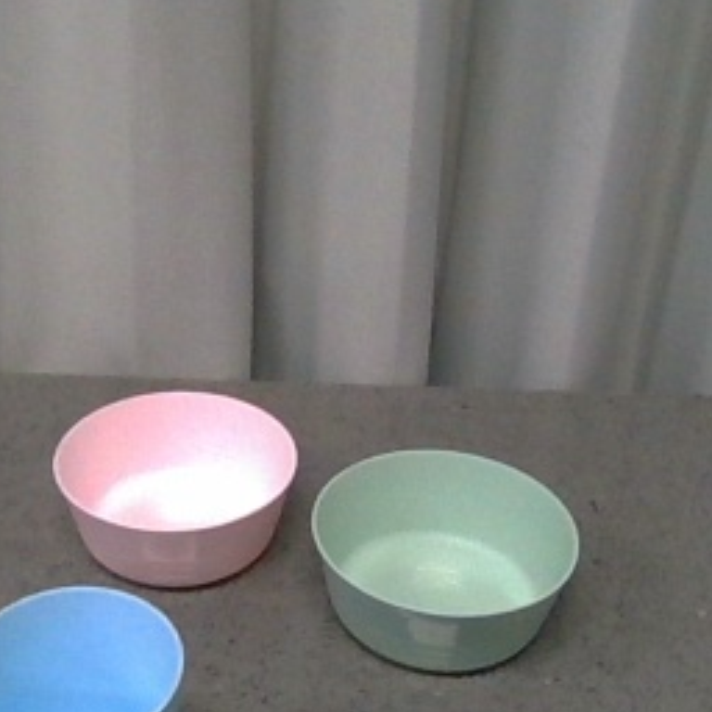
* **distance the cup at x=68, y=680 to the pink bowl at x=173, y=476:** 19.8 cm
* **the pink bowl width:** 11.1 cm
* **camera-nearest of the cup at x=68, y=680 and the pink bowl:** the cup
